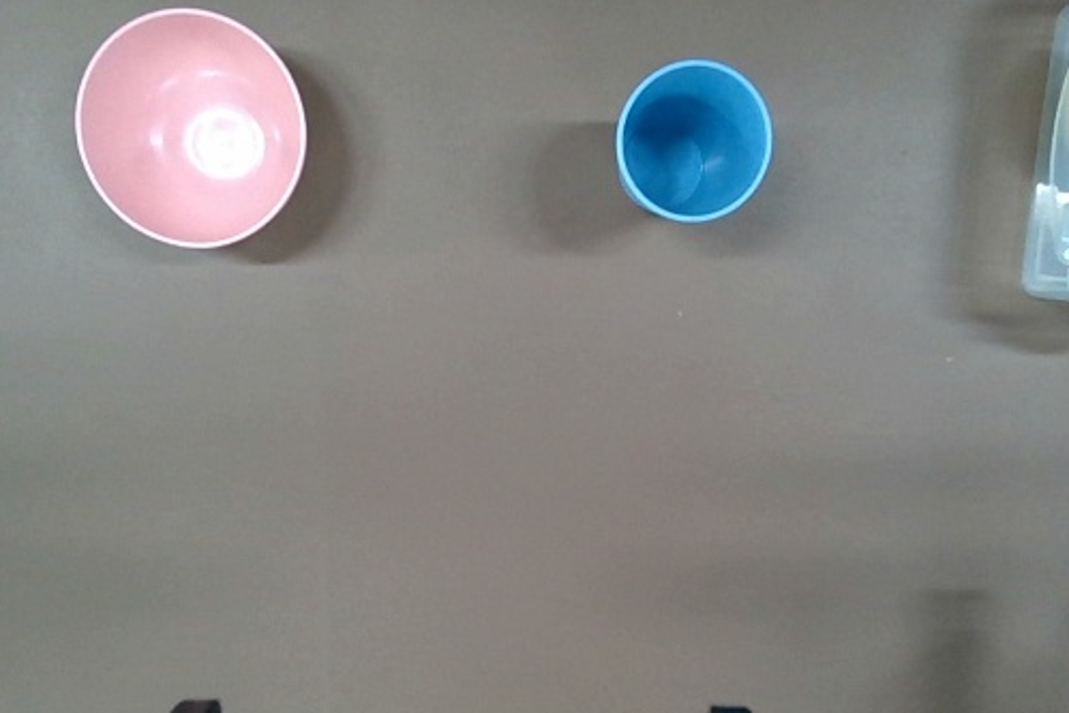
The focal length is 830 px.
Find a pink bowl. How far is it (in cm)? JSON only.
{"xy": [191, 135], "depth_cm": 52.6}
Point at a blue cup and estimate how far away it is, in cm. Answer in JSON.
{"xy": [697, 135], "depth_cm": 51.5}
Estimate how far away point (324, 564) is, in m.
0.587
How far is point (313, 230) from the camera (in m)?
0.548
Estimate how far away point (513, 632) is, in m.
0.596
